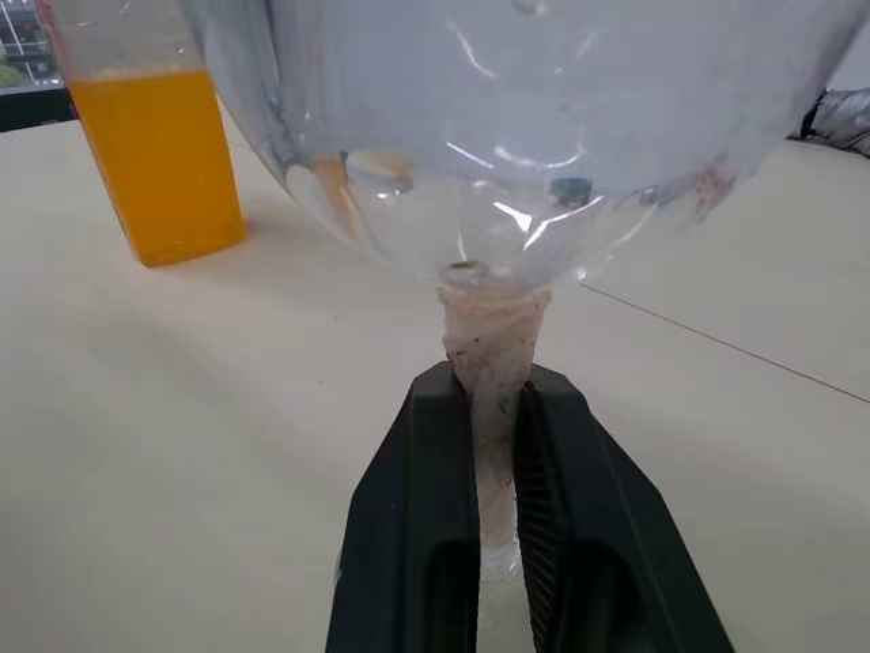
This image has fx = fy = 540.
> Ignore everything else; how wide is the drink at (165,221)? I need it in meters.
about 0.057 meters
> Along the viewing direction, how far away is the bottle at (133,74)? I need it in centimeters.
about 22.8 centimeters
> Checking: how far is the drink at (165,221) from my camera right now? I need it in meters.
about 0.256 meters
